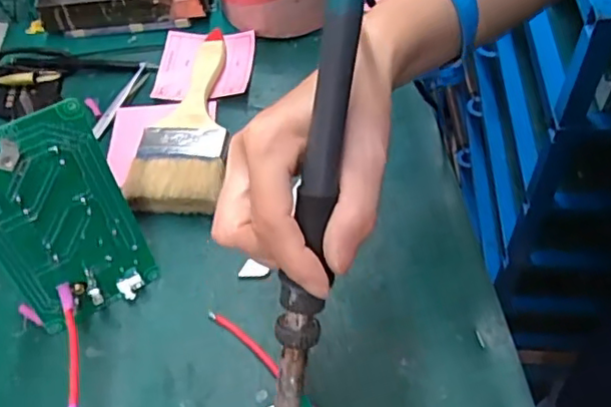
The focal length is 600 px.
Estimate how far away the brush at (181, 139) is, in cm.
50.4
